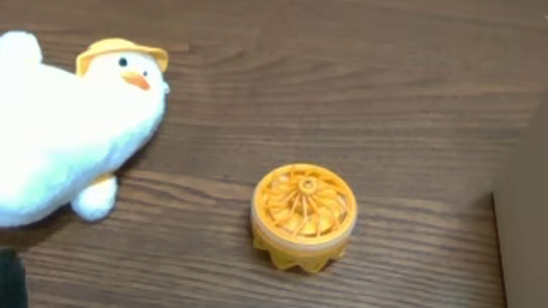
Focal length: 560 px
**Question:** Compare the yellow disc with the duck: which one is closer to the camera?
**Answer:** duck

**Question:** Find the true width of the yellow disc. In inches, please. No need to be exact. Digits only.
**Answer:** 2

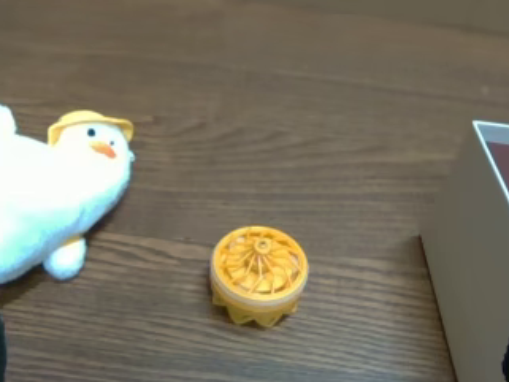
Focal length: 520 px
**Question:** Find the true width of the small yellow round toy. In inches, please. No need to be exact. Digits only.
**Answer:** 2

